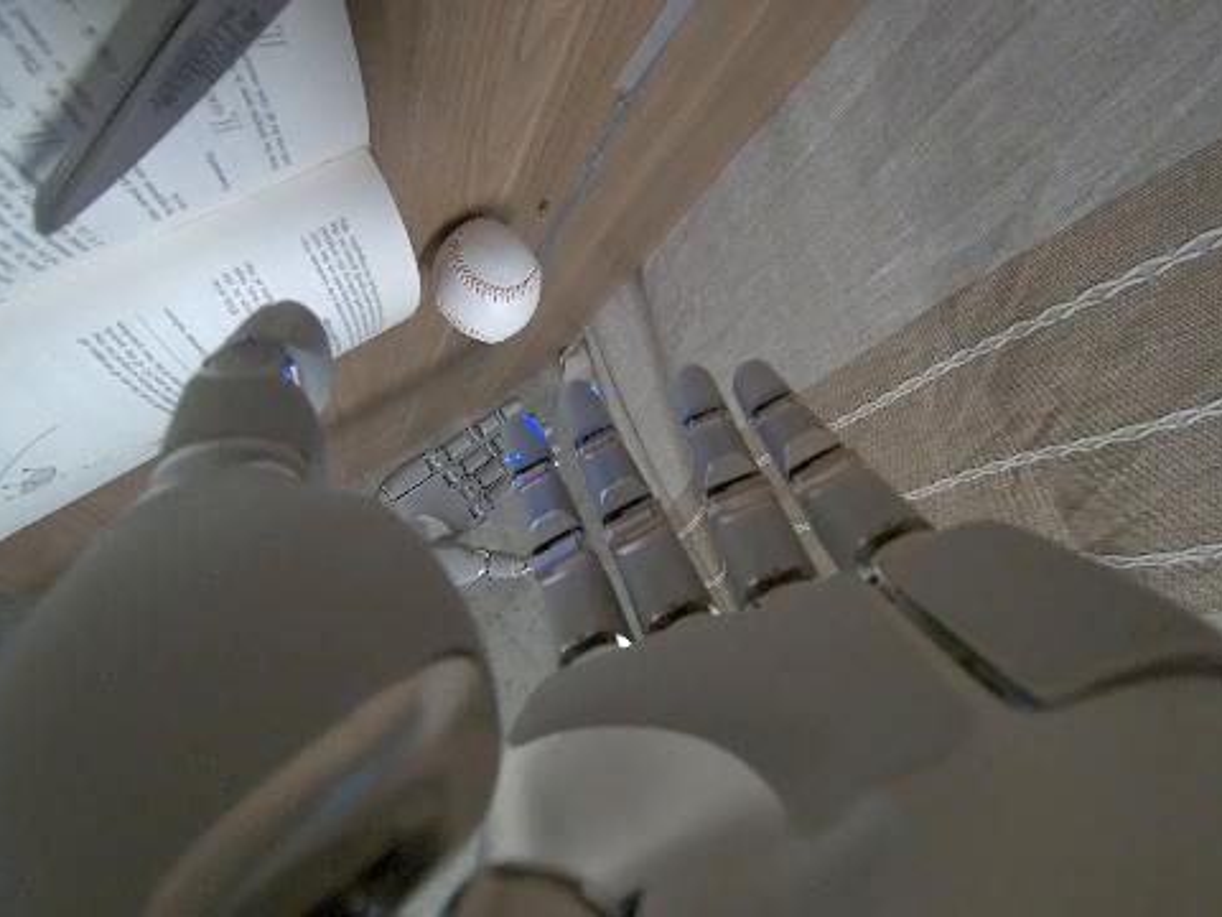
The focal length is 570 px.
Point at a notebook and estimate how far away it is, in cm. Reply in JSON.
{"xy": [42, 304], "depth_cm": 19.1}
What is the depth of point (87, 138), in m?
0.14
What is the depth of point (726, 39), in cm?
37.6
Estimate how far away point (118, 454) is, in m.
0.26
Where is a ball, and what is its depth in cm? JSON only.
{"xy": [490, 276], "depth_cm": 35.9}
